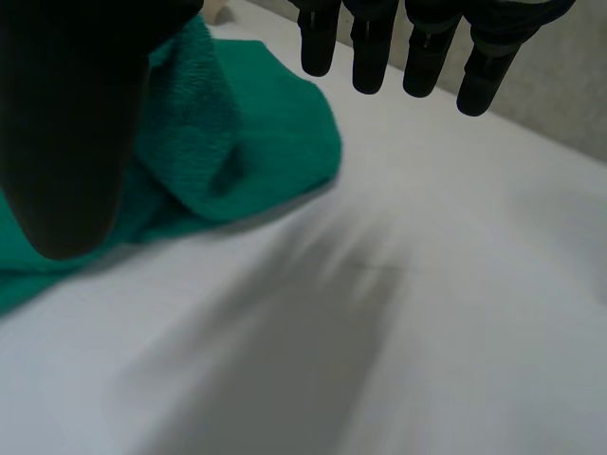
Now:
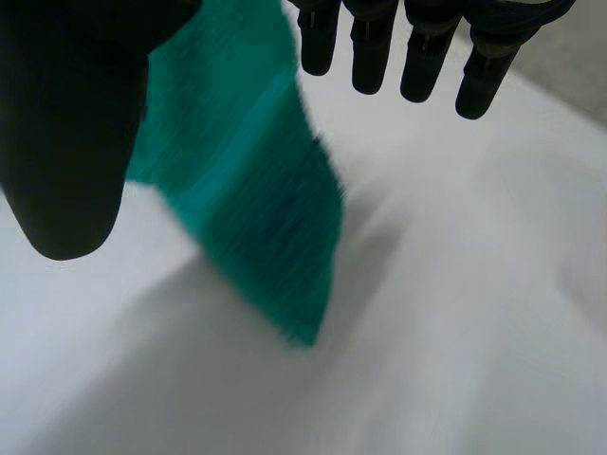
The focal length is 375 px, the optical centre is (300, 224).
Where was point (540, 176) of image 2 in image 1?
[555, 205]
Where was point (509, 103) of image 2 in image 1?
[511, 145]
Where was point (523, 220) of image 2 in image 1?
[552, 245]
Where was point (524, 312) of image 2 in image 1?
[578, 324]
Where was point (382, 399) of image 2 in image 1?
[486, 407]
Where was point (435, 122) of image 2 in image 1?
[457, 169]
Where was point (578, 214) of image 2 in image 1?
[597, 235]
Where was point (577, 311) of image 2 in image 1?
out of view
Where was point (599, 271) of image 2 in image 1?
out of view
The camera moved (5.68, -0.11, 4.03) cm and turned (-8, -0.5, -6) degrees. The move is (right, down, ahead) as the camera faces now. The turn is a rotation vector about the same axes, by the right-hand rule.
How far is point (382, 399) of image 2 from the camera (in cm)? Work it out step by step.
Same point in image 1: (486, 407)
Lens distortion: small
With the camera's turn undone = (486, 407) rotated by (8, 0.5, 6) degrees = (463, 364)
Shift in x = 463 − 382 = 81 px
Pixels from centre = 463 − 300 = 163 px
Depth = (focal length × move right − pixels from centre × move ahead) ÷ shift = (375 × 5.68 − 163 × 4.03) ÷ 81 = (2130 − 656.89) ÷ 81 = 1473.11 ÷ 81 = 18.2 cm
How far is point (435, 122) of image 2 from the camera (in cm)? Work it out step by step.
Same point in image 1: (457, 169)
Lens distortion: small
With the camera's turn undone = (457, 169) rotated by (8, 0.5, 6) degrees = (473, 132)
Shift in x = 473 − 435 = 38 px
Pixels from centre = 473 − 300 = 173 px
Depth = (focal length × move right − pixels from centre × move ahead) ÷ shift = (375 × 5.68 − 173 × 4.03) ÷ 38 = (2130 − 697.19) ÷ 38 = 1432.81 ÷ 38 = 37.7 cm
